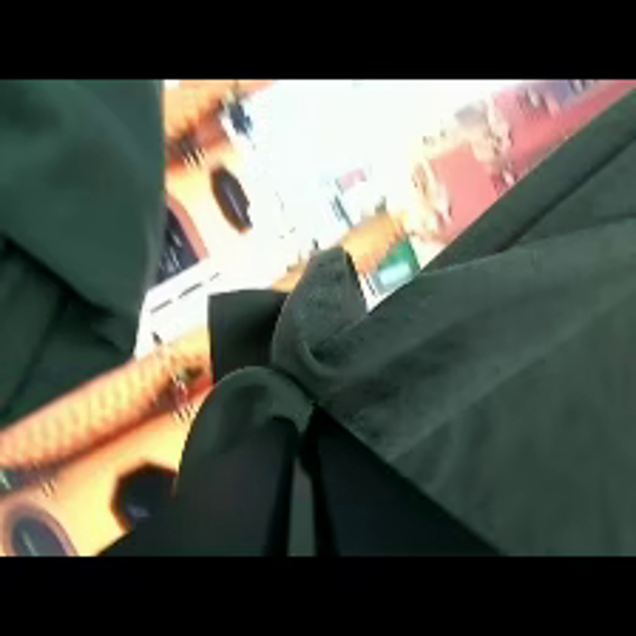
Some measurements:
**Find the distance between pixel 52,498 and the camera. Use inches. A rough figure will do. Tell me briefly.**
The camera sees pixel 52,498 at a depth of 12 inches.

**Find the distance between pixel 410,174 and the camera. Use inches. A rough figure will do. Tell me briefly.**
The camera sees pixel 410,174 at a depth of 12 inches.

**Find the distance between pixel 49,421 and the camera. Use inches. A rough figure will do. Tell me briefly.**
The camera sees pixel 49,421 at a depth of 12 inches.

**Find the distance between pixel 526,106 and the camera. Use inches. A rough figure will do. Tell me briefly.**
The camera sees pixel 526,106 at a depth of 12 inches.

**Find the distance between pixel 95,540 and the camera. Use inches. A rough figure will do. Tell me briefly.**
The camera sees pixel 95,540 at a depth of 12 inches.

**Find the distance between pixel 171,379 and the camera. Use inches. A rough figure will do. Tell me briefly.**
The camera sees pixel 171,379 at a depth of 12 inches.

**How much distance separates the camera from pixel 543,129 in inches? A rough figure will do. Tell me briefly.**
The distance between the lens and pixel 543,129 is 12 inches.

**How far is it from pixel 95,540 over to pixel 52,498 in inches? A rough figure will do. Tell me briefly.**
The real-world distance between pixel 95,540 and pixel 52,498 is approximately 1 inch.

